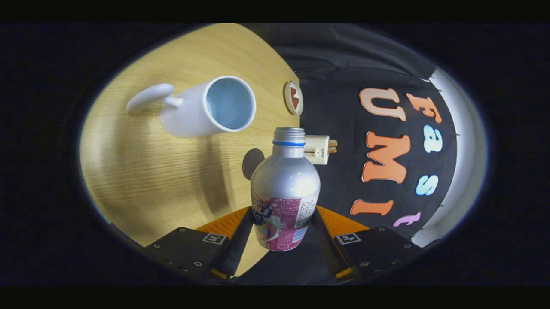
Seen from the camera, in which direction would pushing the white cup sideways first bring it nearer to the silver bottle at pixel column 285, row 189: left or right?
a. left b. right
b. right
To narrow the gap between the silver bottle at pixel column 285, row 189 and the white cup by nudging only the white cup, which side of the white cup do you touch, right or left, in the camera's view?
a. right b. left
b. left
